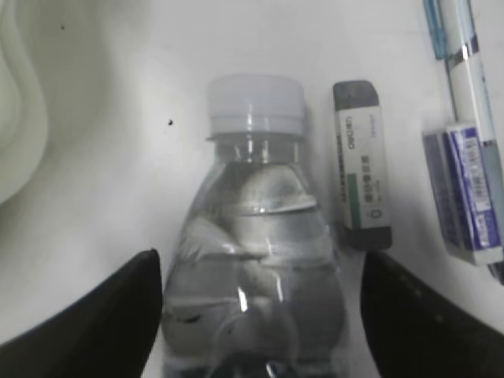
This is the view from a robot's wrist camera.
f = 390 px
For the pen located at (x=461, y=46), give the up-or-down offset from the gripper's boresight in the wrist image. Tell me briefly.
I'd say 68mm up.

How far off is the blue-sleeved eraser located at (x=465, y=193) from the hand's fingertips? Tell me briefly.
approx 82mm

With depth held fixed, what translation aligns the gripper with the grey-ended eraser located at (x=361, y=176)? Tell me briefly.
Needs 39mm to the right and 22mm up to point at the grey-ended eraser located at (x=361, y=176).

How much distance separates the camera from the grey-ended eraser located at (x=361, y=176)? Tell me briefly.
That's 148mm.

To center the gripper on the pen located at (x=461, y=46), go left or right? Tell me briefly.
Looks like right.

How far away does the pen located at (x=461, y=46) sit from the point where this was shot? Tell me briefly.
The pen located at (x=461, y=46) sits about 153mm away.

